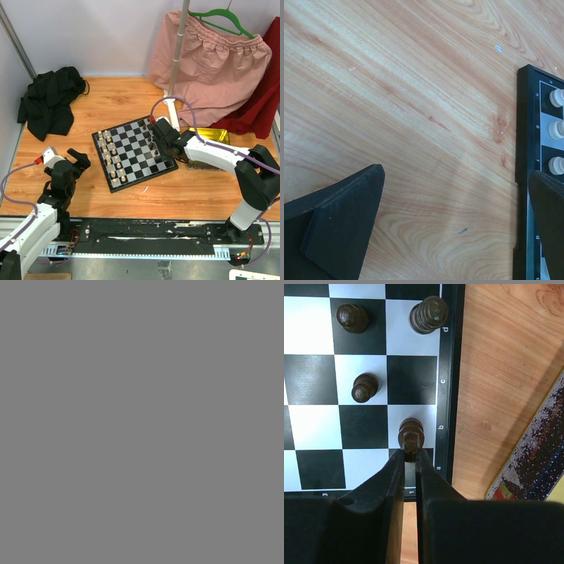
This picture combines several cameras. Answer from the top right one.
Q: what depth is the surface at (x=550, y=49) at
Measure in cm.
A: 26.8 cm
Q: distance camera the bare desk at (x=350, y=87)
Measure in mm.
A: 176 mm
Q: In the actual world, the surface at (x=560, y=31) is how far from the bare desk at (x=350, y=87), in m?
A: 0.256 m
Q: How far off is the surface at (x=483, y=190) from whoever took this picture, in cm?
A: 20.0 cm
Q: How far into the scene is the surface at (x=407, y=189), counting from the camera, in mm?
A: 177 mm
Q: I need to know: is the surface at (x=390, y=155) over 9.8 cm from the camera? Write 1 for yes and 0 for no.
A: 1
